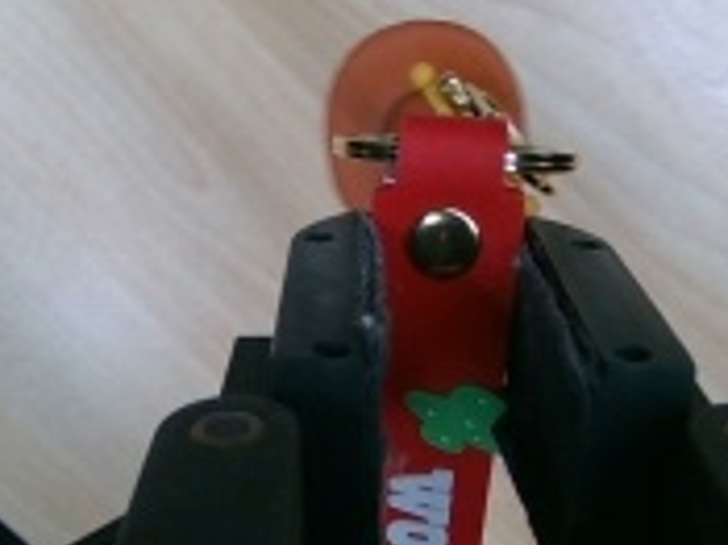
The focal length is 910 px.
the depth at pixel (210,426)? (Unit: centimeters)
7.4

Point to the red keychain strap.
(438,388)

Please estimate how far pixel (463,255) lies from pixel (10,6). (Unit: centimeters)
24.3

